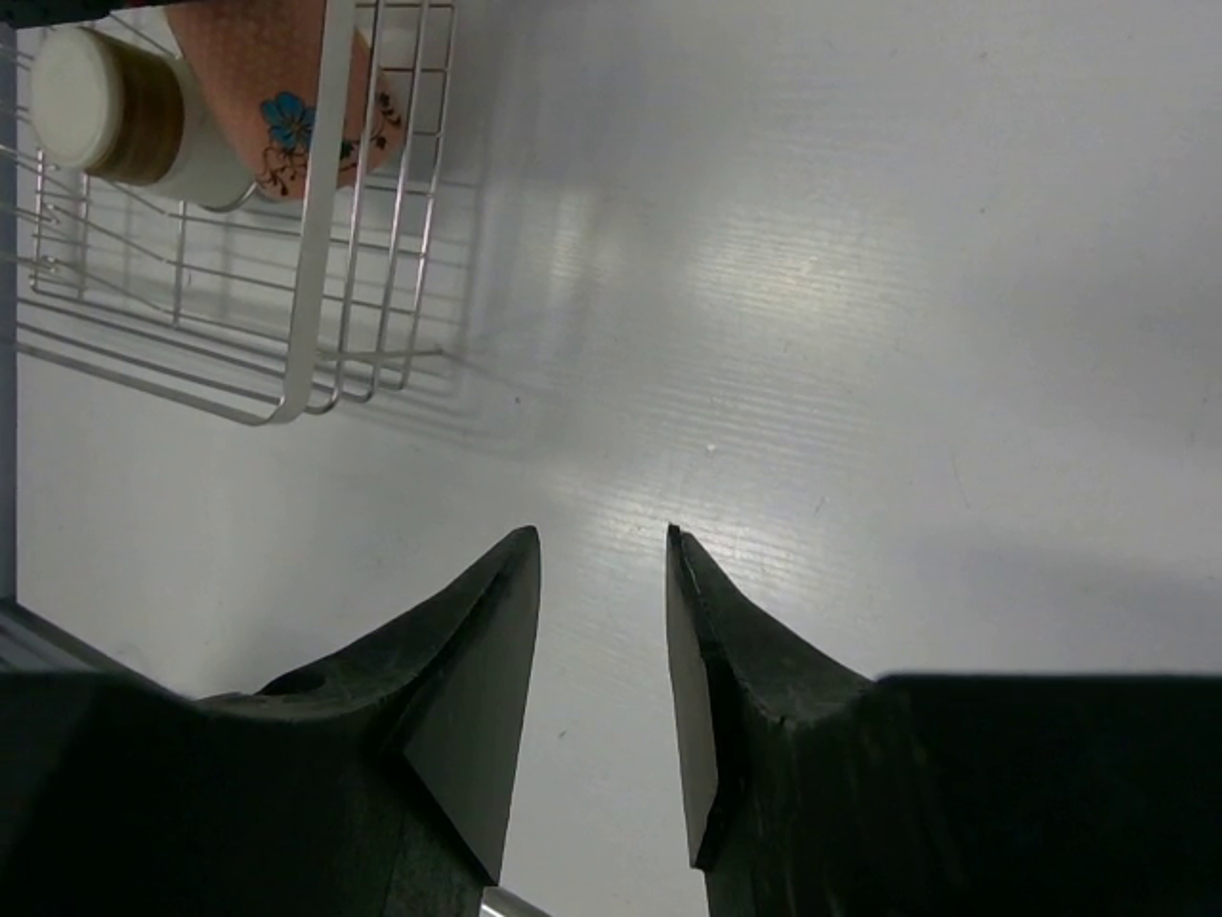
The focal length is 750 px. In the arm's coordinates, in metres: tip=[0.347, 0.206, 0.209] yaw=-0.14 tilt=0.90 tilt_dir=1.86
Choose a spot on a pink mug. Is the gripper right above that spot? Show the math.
Pink mug: pixel (289, 96)
Where the gripper would land: (830, 462)
Gap right in the picture ~ -0.210 m
Gap up in the picture ~ 0.156 m
Picture right, in the arm's axes = (cos(yaw), sin(yaw)) = (cos(-0.14), sin(-0.14)) = (0.990, -0.140)
Picture up, in the arm's axes = (-sin(yaw), cos(yaw)) = (0.140, 0.990)
Move = gap right * picture right + gap up * picture up = -0.210 * (0.990, -0.140) + 0.156 * (0.140, 0.990) = (-0.186, 0.184) m
Goal = tip + move = (0.347, 0.206) + (-0.186, 0.184) = (0.161, 0.390) m
Distance to move = sqrt((-0.186)**2 + 0.184**2) = 0.262 m
Lined up (within 0.02 m)? 0.262 >= 0.02, so no
